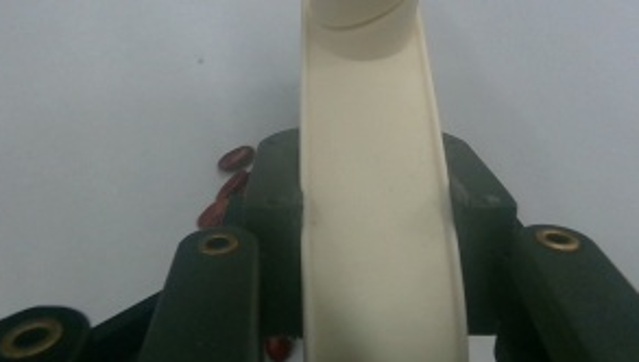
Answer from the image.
Input: Does the spot at pixel (77, 127) appear closer to the camera than the brush near (376, 240) in this picture?
Output: No.
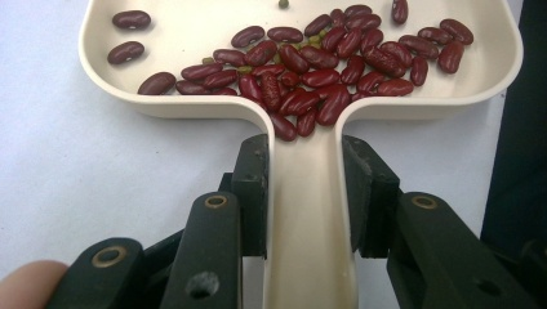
Input: Does the spot at pixel (352, 197) appear closer to the camera than the spot at pixel (150, 108) in this picture?
Output: Yes.
